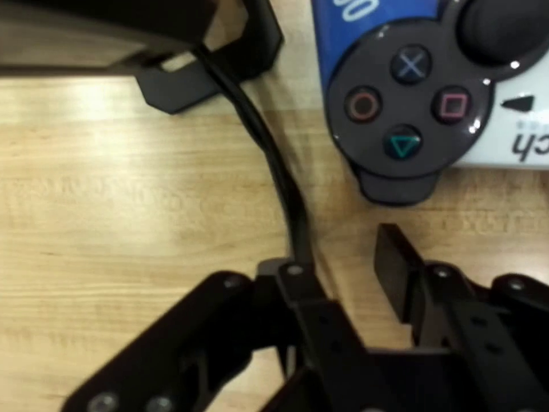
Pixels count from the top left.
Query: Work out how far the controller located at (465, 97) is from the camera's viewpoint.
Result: Approximately 12.6cm.
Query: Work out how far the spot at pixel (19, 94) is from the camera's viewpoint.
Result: Approximately 20.2cm.
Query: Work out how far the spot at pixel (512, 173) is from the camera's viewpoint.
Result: Approximately 16.6cm.
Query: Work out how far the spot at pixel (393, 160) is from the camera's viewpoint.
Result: Approximately 13.5cm.
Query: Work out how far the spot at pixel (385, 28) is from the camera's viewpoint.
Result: Approximately 12.5cm.
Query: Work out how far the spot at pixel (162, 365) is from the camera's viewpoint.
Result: Approximately 8.6cm.
